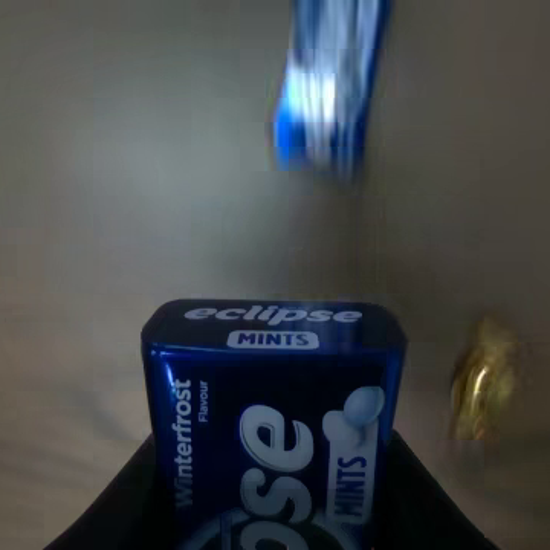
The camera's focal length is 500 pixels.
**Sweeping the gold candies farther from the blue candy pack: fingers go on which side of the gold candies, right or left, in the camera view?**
Left.

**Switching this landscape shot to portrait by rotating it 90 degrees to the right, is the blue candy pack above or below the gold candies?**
Above.

